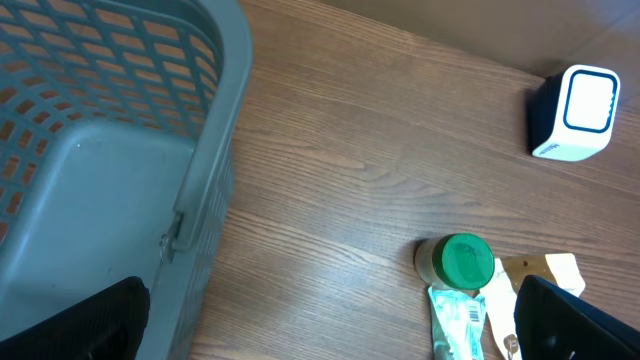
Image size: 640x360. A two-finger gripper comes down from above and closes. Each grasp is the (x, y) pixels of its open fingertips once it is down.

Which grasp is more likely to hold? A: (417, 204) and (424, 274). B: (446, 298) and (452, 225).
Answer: B

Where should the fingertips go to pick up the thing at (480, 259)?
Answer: [[451, 227], [459, 298]]

